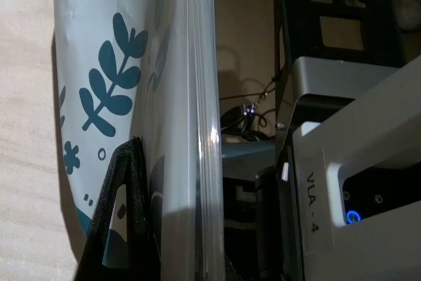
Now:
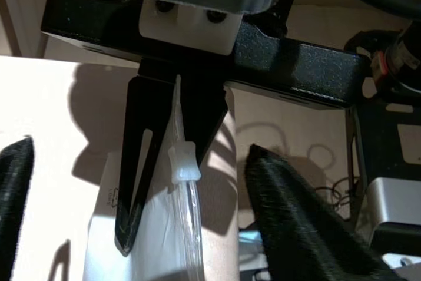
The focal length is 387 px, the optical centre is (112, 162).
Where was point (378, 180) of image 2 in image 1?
[301, 59]
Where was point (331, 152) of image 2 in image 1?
[259, 85]
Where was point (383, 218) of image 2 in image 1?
[304, 91]
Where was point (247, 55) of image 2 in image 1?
out of view
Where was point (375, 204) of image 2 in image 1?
[298, 80]
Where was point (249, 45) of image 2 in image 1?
out of view
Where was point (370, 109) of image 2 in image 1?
out of view
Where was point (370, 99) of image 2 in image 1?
out of view
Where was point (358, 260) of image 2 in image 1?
on the gripper
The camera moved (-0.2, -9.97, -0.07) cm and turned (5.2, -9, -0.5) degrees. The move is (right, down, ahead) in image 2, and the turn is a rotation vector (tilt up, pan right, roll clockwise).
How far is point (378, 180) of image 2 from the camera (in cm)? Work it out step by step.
Same point in image 1: (301, 59)
Lens distortion: small
Corrected for the turn = (301, 59) rotated by (-5.2, 9, 0.5) degrees = (379, 90)
Disparity in y = 90 − 180 = -90 px
Pixels from centre = 90 − 162 = -72 px
Depth = (focal length × move down − pixels from centre × move ahead) / disparity = (387 × (-9.97) − (-72) × (-0.07)) / (-90) = (-3858.39 − 5.04) / (-90) = -3863.43 / (-90) = 42.9 cm
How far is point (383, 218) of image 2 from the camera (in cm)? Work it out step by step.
Same point in image 1: (304, 91)
Lens distortion: small
Corrected for the turn = (304, 91) rotated by (-5.2, 9, 0.5) degrees = (384, 124)
Disparity in y = 124 − 218 = -94 px
Pixels from centre = 124 − 162 = -38 px
Depth = (focal length × move down − pixels from centre × move ahead) / disparity = (387 × (-9.97) − (-38) × (-0.07)) / (-94) = (-3858.39 − 2.66) / (-94) = -3861.05 / (-94) = 41.1 cm
